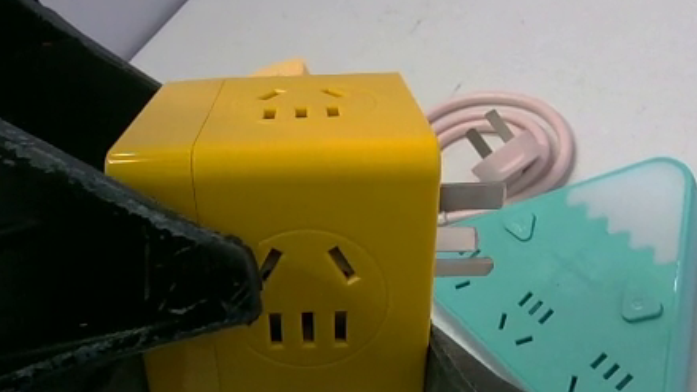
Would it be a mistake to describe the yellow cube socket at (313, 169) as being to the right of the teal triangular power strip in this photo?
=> Yes.
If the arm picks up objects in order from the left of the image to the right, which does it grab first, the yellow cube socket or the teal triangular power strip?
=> The yellow cube socket.
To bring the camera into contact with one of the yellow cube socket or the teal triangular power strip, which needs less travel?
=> The yellow cube socket.
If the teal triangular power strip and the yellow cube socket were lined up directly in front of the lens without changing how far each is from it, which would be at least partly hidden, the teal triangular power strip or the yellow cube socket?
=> The teal triangular power strip.
